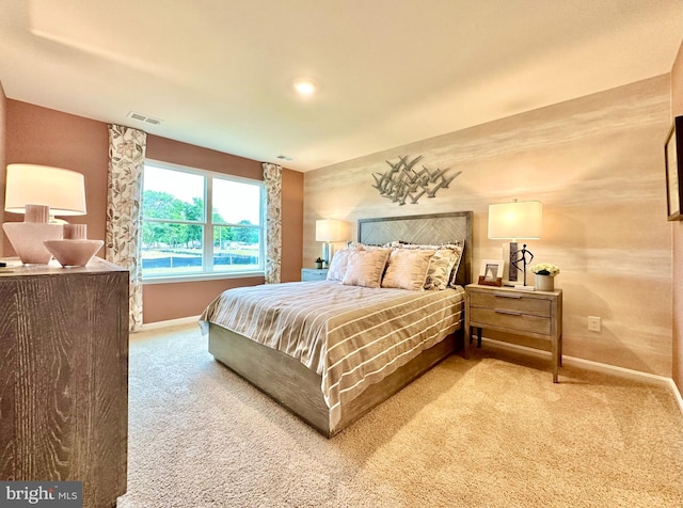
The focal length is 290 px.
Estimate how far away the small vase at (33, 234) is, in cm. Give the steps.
Edge pixels: (16, 222), (46, 264)
Actual span ≈ 19.3 cm
Span in the image = sqrt((46 - 16)^2 + (264 - 222)^2) = 52 px
Distance from the camera = focal length * actual span / span in the image = 290 * 19.3 / 52 = 107.6 cm
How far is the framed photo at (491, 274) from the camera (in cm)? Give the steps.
Edge pixels: (491, 259), (491, 285)
Actual span ≈ 27.2 cm
Span in the image = 285 - 259 = 26 px
Distance from the camera = focal length * actual span / span in the image = 290 * 27.2 / 26 = 303.4 cm
